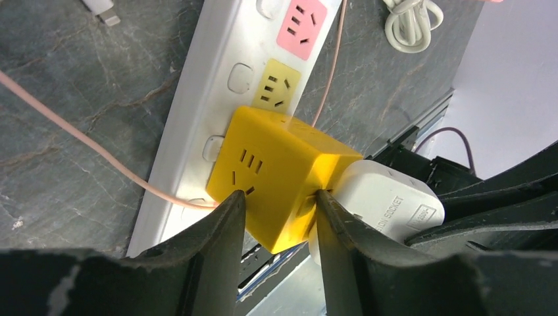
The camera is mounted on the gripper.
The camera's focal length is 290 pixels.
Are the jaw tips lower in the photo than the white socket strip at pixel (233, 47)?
Yes

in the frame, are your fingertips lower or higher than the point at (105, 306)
Higher

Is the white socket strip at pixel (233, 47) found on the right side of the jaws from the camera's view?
No

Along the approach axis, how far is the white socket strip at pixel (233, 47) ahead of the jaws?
About 0.052m

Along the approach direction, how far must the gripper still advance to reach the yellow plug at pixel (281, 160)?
About 0.008m

